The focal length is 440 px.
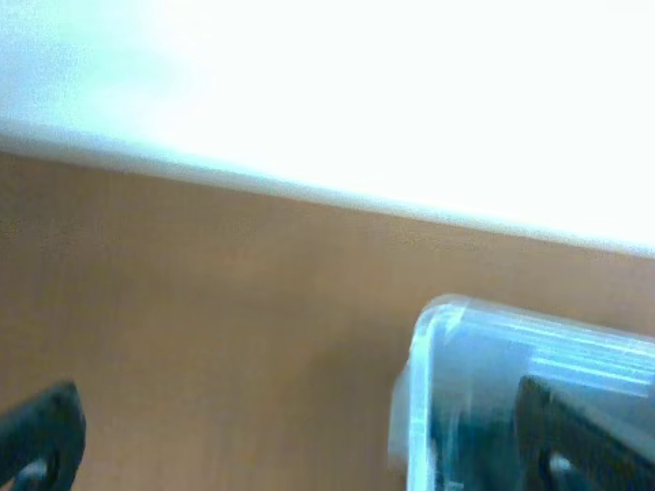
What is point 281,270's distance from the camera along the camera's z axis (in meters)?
0.468

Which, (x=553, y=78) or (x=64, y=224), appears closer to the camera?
(x=553, y=78)

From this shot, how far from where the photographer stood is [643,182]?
0.516 m

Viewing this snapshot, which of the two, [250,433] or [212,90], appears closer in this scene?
[250,433]

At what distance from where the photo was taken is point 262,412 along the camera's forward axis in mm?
394

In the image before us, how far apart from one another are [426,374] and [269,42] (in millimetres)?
325

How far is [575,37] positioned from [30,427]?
1.487 ft

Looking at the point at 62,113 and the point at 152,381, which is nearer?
the point at 152,381

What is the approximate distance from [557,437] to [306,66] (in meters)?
0.416

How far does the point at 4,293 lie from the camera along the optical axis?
41.2 cm

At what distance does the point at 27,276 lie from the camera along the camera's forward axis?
425 mm

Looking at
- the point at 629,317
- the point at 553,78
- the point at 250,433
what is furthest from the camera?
the point at 629,317

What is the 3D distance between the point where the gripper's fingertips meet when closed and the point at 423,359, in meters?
0.223

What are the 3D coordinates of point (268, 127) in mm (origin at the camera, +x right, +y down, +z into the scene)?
(-69, -136, 507)

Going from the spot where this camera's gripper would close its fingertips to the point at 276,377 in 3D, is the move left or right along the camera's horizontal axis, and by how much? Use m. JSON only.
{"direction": "left", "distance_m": 0.041}

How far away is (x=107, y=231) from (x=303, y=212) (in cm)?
21.6

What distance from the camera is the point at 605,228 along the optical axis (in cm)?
55.8

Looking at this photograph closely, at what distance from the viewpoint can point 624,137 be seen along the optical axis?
466mm

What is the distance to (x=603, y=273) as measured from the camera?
524 millimetres

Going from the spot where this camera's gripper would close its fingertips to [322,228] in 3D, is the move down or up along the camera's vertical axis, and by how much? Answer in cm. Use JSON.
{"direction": "up", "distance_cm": 5.3}

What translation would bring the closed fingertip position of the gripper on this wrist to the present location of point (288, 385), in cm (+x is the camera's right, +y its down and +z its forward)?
(-3.0, 9.6, 31.5)

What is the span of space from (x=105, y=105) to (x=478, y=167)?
0.441 m

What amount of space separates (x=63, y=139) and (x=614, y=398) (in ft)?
2.104

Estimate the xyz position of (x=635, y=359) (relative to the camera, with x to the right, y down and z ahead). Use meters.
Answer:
(0.231, 0.086, 0.345)

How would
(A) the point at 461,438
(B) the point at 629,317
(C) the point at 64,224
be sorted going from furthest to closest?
(B) the point at 629,317
(C) the point at 64,224
(A) the point at 461,438

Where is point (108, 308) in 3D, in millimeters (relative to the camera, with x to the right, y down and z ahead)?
(-215, 62, 420)

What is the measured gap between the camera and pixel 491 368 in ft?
1.335
